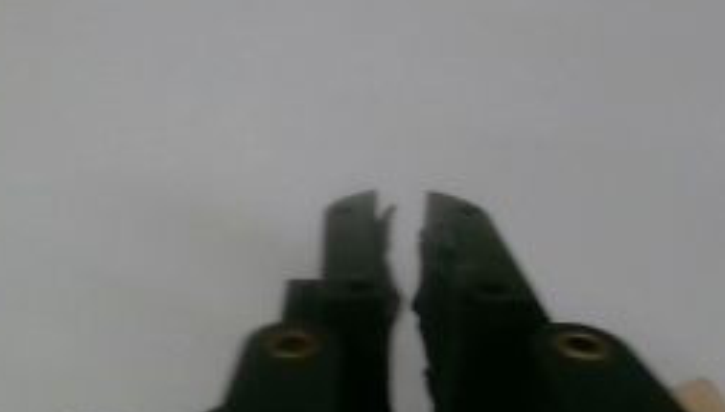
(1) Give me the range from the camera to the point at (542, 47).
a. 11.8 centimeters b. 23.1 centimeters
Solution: b.
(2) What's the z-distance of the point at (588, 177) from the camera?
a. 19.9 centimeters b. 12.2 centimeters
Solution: a.
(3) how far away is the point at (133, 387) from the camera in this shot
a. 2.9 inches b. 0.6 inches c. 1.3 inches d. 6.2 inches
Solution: d.
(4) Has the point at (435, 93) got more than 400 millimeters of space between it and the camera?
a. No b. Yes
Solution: a.
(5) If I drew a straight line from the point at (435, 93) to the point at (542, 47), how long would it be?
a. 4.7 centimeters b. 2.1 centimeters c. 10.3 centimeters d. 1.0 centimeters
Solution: a.
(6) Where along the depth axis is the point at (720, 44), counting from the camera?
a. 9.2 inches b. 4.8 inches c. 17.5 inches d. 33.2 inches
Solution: a.
